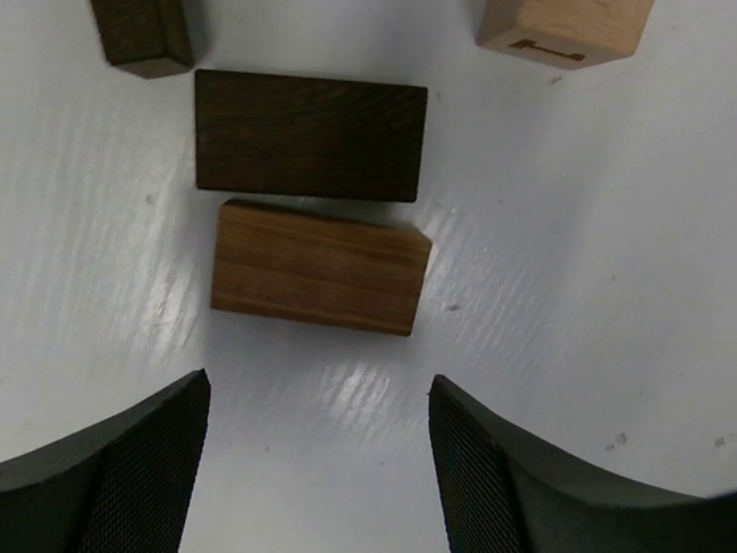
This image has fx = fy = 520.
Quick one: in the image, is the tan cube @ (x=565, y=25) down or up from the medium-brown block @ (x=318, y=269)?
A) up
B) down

A

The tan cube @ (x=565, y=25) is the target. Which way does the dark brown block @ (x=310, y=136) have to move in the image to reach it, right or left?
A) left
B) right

B

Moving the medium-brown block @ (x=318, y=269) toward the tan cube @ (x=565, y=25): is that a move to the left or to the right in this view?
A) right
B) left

A

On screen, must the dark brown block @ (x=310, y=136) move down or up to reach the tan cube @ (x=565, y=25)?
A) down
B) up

B

